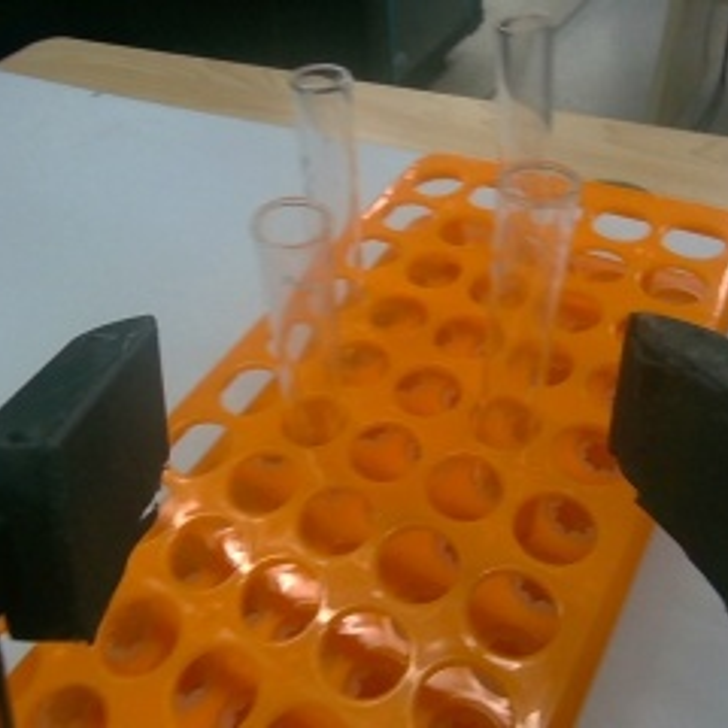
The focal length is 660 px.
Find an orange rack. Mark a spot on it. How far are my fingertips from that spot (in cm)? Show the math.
Where the fingertips would meet: at (393, 414), depth ≈ 11.2 cm
Orange rack: at (377, 583), depth ≈ 14.5 cm
Forward = object depth - fingertip depth = 14.5 - 11.2 = 3.3 cm
Right of the fingertips ≈ -0.1 cm
Down from the fingertips ≈ 4.0 cm
Distance = √(forward² + right² + down²) = √(3.3² + (-0.1)² + 4.0²) = 5.2 cm
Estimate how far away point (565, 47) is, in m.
1.914
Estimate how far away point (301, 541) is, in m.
0.155
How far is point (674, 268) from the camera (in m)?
0.197
